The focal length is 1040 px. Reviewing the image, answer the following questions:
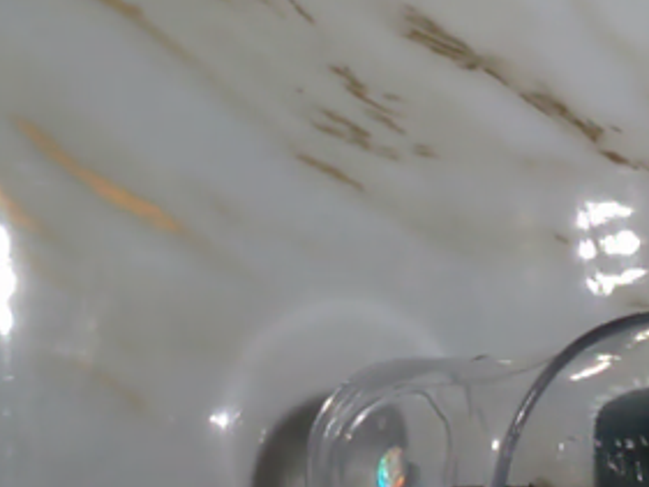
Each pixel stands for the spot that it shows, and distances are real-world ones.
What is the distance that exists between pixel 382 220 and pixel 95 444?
0.449 feet

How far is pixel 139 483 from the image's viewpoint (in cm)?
35.1

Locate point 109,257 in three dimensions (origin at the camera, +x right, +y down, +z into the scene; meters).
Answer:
(-0.074, 0.005, 0.361)

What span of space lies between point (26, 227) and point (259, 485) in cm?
12.0

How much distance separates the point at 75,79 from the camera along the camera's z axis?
1.211 feet

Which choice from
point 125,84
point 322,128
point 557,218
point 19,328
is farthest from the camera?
point 557,218

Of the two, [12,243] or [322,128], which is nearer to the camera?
[12,243]

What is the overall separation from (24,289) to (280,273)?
9.1 cm

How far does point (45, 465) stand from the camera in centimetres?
34.0

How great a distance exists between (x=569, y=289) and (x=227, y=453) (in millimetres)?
160

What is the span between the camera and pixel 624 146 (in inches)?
17.90

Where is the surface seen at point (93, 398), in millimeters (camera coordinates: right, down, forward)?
(-78, 52, 350)

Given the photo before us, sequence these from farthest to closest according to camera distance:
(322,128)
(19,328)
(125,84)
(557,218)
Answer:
(557,218), (322,128), (125,84), (19,328)

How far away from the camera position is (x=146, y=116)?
0.38 m

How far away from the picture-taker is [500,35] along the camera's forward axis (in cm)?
44.1

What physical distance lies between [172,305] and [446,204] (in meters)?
0.12

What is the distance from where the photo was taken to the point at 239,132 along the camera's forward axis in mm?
388

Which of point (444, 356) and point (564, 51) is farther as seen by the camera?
point (564, 51)

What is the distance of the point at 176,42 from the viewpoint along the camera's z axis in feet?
1.26

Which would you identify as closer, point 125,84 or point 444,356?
point 125,84

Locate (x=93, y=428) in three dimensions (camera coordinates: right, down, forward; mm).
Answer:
(-77, 62, 348)

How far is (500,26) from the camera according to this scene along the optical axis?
44.2 cm

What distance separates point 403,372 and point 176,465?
0.09m
